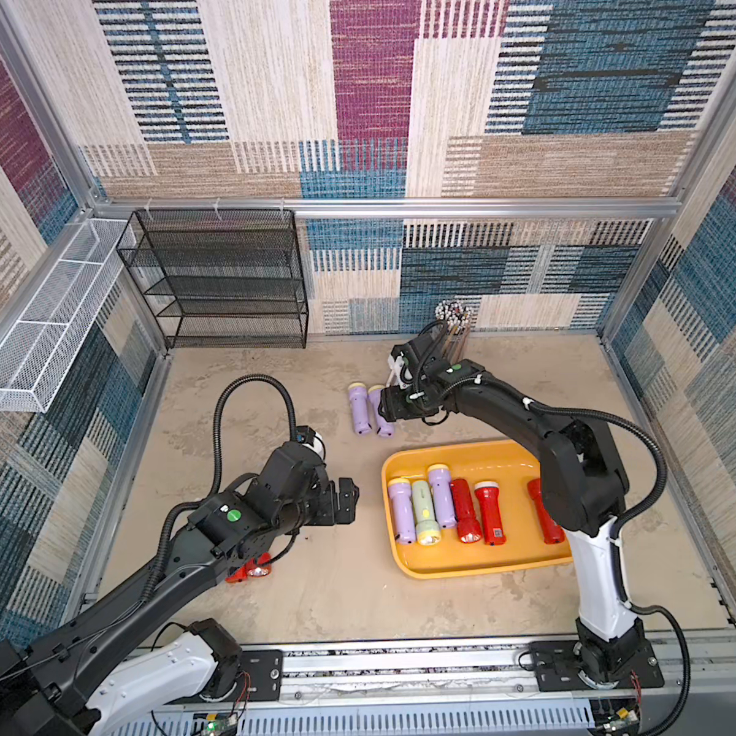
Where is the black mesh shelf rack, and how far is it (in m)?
(210, 274), 1.110 m
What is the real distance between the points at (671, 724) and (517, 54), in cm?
106.6
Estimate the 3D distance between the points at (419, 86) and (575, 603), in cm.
93.5
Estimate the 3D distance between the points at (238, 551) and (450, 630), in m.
0.454
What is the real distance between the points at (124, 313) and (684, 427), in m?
1.271
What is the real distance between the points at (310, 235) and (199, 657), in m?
0.815
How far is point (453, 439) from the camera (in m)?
1.026
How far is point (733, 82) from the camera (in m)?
0.785
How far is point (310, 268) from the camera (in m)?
1.109
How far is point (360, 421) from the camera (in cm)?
102.8
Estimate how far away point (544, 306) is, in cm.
120.7
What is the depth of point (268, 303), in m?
1.175
